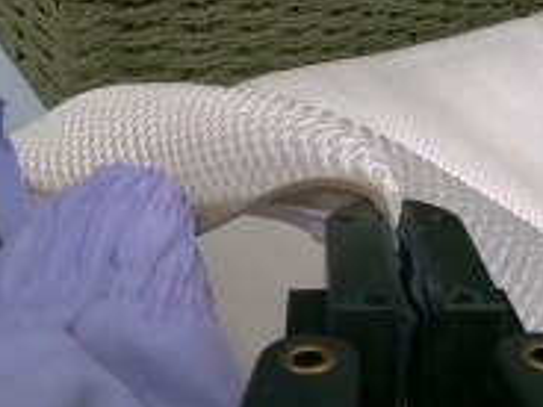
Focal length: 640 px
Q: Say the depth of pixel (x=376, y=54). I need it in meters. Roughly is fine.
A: Approx. 0.36 meters
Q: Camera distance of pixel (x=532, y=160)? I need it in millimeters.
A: Approx. 323 millimeters
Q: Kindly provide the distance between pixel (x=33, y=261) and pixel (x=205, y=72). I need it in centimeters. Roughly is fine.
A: Approx. 16 centimeters
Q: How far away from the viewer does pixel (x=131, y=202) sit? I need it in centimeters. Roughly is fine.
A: Approx. 17 centimeters
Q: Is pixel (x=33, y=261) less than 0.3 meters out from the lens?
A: Yep
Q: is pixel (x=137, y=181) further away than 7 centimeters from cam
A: Yep
